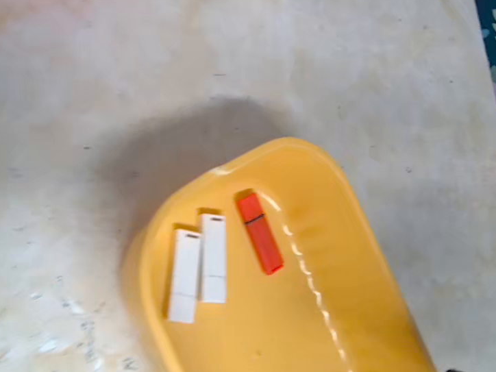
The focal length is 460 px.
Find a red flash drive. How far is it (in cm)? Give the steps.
Pixel: (252, 209)
Edges: (245, 195), (275, 272)
Span in the image = sqrt((275 - 245)**2 + (272 - 195)**2) = 83 px
Actual span ~ 5.7 cm
Depth = focal length * actual span / span in the image = 460 * 5.7 / 83 = 31.6 cm
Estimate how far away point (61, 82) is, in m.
0.298
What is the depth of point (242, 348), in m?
0.315
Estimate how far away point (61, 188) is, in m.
0.285
